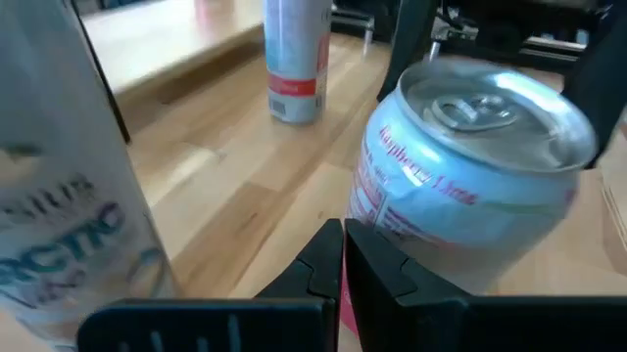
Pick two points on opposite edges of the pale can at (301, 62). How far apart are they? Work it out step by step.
Actual size: about 5.4 cm
Edge pixels: (266, 62), (327, 62)
Apparent size = 327 - 266 = 61 px
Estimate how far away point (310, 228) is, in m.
0.214
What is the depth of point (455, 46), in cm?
48.7
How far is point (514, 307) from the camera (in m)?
0.035
